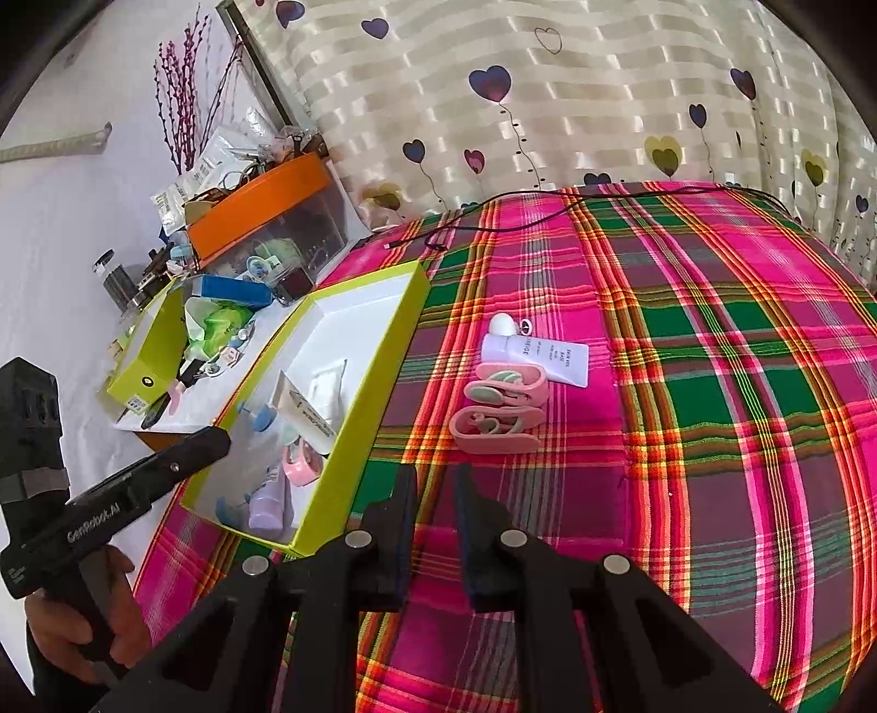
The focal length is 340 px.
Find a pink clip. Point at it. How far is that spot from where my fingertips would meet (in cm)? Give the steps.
Where the fingertips would meet: pixel (437, 478), depth ≈ 12.9 cm
Pink clip: pixel (479, 429), depth ≈ 18.4 cm
Ahead = object depth - fingertip depth = 18.4 - 12.9 = 5.5 cm
Right of the fingertips ≈ 2.4 cm
Down from the fingertips ≈ -1.2 cm
Distance = sqrt(ahead^2 + right^2 + down^2) = sqrt(5.5^2 + 2.4^2 + (-1.2)^2) = 6.1 cm
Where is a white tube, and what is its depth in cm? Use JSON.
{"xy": [564, 360], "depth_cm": 19.9}
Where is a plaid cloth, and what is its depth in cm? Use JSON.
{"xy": [713, 451], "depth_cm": 12.6}
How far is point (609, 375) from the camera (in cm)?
18.6
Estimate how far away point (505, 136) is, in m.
0.428
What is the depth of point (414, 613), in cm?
13.2
